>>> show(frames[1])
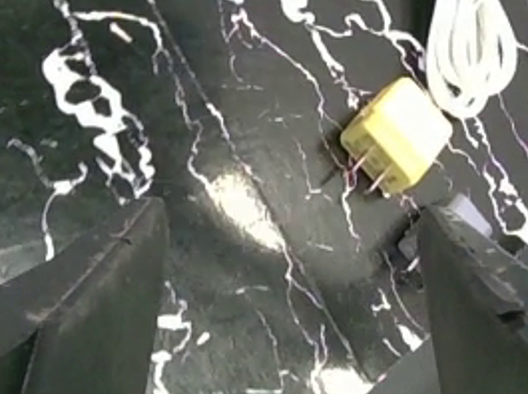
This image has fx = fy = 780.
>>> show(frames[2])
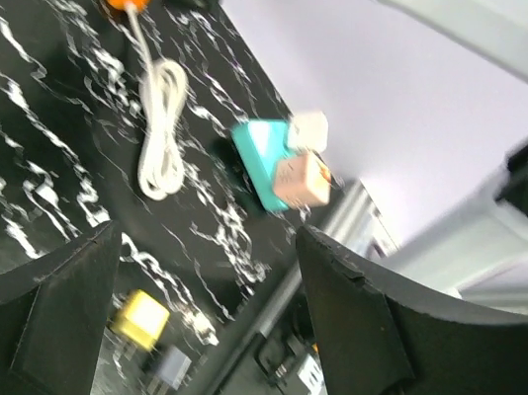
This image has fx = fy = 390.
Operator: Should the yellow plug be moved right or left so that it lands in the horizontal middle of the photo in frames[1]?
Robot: Left
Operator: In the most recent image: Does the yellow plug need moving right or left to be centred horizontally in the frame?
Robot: Right
